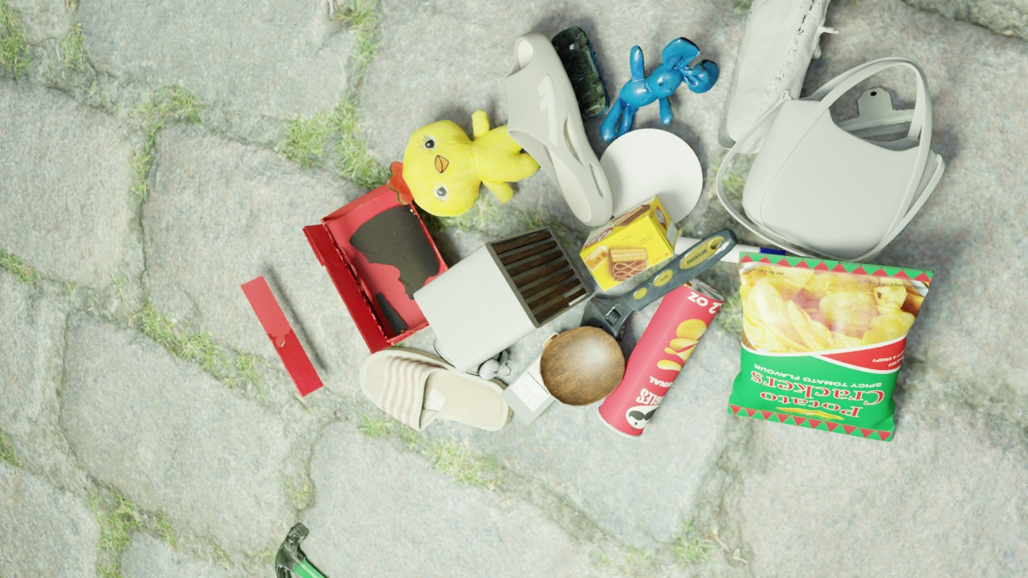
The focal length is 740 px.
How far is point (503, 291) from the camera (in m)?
0.89
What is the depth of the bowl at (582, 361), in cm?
98.8
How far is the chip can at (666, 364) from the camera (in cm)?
97.2
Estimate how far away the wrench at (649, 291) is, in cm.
94.1
